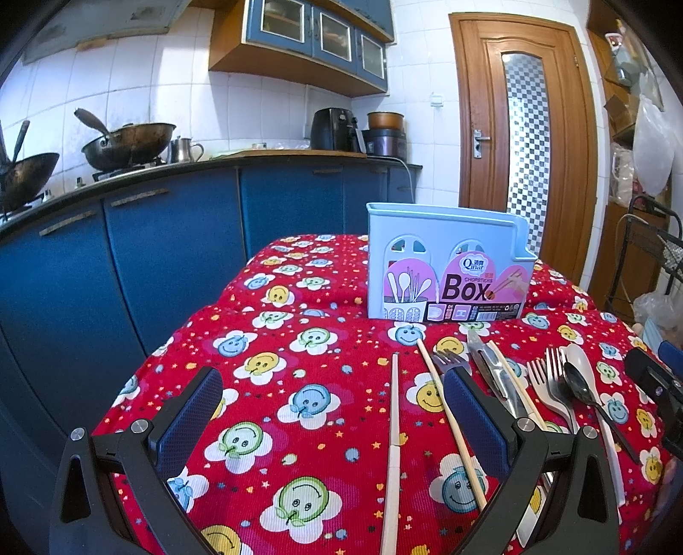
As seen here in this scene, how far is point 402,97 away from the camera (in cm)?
133.5

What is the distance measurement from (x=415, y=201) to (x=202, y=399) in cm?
172.3

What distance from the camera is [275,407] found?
161 mm

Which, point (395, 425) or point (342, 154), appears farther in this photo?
point (342, 154)

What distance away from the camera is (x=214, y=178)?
58.5 centimetres

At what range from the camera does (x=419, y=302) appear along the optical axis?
247 mm

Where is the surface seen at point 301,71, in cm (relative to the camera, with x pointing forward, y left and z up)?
(99.9, 17.6, 114.1)

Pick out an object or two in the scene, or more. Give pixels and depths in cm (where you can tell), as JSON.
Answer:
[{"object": "red smiley-flower cloth", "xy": [278, 384], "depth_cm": 18.2}, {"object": "knife", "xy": [490, 376], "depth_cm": 17.2}, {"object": "steel fork", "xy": [448, 363]}, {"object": "light blue chopstick box", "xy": [448, 273], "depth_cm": 22.9}]

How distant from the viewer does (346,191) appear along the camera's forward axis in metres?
1.025

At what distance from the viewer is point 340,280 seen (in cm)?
34.5

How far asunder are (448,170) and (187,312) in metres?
1.543

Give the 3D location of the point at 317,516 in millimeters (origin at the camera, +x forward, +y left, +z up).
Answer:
(94, 9, -109)

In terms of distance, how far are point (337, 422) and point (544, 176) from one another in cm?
162.2

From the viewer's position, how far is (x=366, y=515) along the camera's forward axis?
0.309 feet

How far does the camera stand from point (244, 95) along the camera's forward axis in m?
0.979

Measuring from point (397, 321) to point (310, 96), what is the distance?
5.276ft

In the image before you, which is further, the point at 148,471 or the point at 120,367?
the point at 120,367

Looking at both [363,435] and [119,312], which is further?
[119,312]
